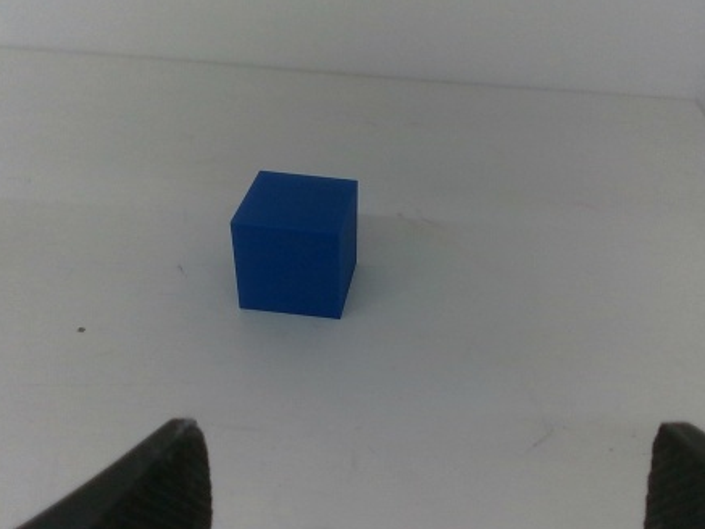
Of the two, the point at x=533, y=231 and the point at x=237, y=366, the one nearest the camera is the point at x=237, y=366.
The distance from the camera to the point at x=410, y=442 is 30.9 cm.
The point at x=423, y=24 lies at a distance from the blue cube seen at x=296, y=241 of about 33.8 cm.
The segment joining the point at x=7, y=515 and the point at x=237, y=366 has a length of 10.8 cm.
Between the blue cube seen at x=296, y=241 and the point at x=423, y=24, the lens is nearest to the blue cube seen at x=296, y=241.
